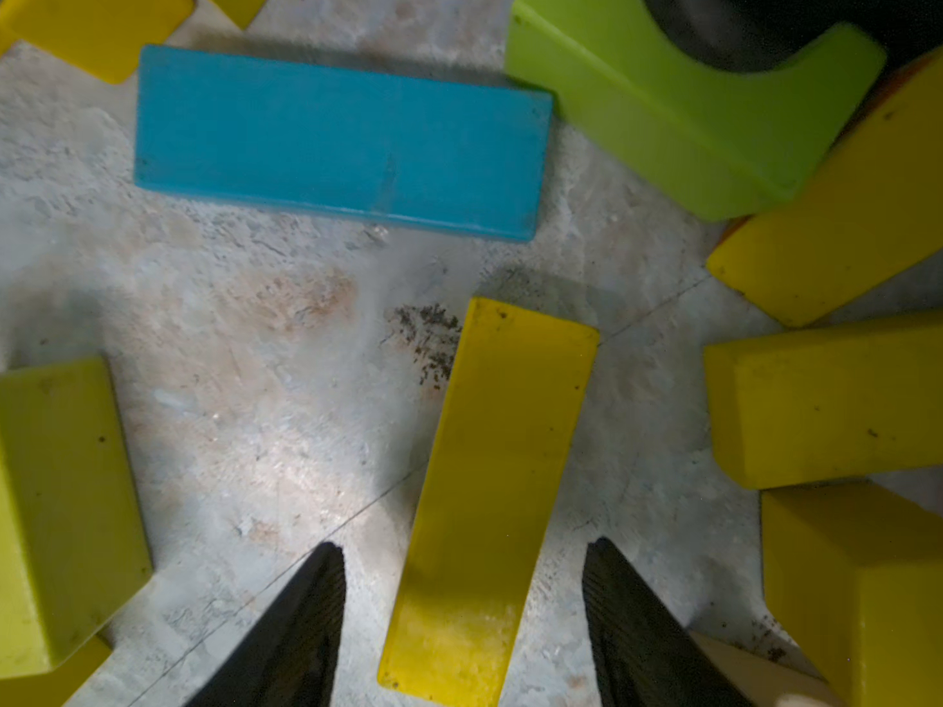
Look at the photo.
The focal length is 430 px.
my fingertips and the long yellow block @ 527,355, less than 0.08 m apart?
yes
